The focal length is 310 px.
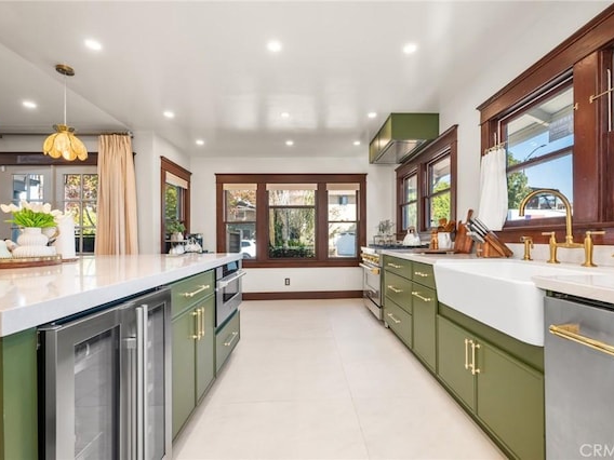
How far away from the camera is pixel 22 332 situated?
725 millimetres

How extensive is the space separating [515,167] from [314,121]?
7.62 feet

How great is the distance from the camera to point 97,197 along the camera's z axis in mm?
4205

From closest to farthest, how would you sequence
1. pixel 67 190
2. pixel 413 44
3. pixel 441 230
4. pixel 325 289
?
1. pixel 413 44
2. pixel 441 230
3. pixel 67 190
4. pixel 325 289

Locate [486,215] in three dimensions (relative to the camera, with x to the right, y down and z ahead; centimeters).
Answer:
(148, -12, 251)

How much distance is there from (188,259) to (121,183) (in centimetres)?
260

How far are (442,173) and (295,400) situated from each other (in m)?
3.24

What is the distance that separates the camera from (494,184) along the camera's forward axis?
2.48 metres

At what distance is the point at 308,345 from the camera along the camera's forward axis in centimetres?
322

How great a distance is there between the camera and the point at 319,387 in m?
2.30

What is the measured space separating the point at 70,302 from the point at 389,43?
2.47 metres

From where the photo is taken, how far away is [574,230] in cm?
182

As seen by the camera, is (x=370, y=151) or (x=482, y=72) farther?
(x=370, y=151)

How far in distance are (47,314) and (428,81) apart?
10.4 feet

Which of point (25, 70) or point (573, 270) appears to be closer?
point (573, 270)

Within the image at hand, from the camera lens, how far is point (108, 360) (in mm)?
1067

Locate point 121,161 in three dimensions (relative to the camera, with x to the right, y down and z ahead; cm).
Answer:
(-246, -91, 423)

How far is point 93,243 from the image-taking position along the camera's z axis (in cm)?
452

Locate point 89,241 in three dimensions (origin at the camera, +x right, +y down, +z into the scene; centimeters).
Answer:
(-307, 16, 451)

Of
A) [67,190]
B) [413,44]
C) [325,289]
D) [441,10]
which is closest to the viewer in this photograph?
[441,10]

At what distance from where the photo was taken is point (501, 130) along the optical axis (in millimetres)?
2619

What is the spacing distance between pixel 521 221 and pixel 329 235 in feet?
12.0

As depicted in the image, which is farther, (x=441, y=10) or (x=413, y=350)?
(x=413, y=350)
